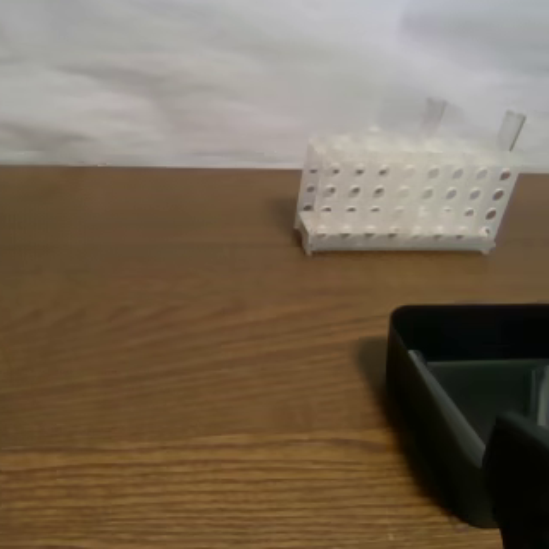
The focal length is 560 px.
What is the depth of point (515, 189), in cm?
65.2
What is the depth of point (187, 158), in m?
0.637
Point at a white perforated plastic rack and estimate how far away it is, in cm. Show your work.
Location: (402, 194)
Edges: (300, 193), (511, 191)
Size in the image = sqrt((511 - 300)^2 + (193 - 191)^2) = 211 px
Actual size ≈ 18.6 cm
Distance from the camera = focal length * actual size / size in the image = 560 * 18.6 / 211 = 49.4 cm
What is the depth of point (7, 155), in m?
0.611
